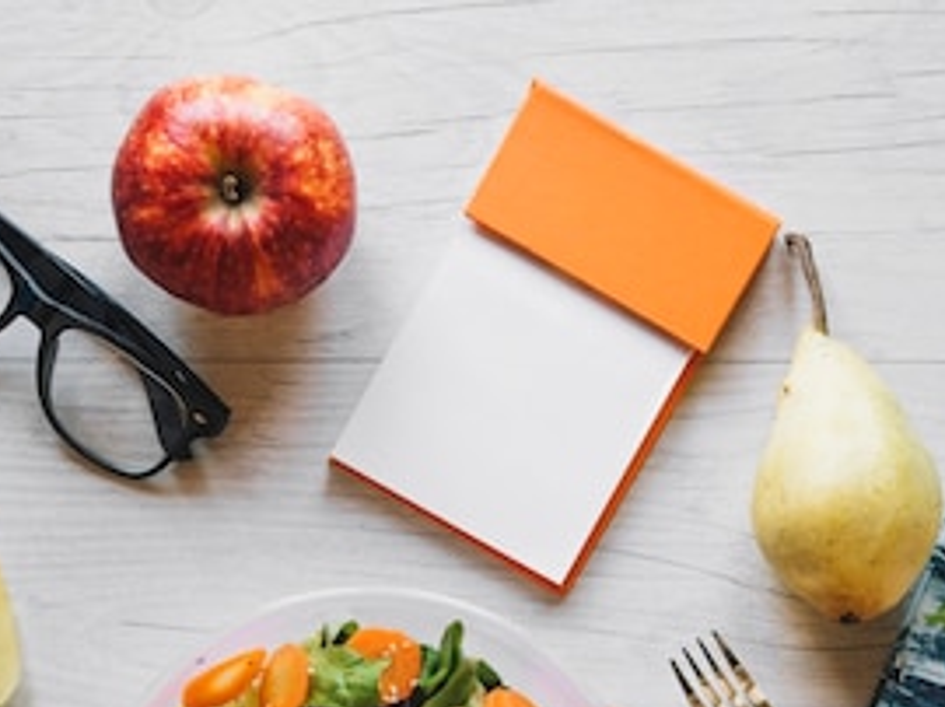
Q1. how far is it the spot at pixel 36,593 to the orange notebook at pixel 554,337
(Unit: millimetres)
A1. Around 208 millimeters.

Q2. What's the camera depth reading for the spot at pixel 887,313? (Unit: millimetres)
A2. Around 932 millimeters.

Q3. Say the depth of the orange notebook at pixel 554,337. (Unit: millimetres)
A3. Around 930 millimeters.

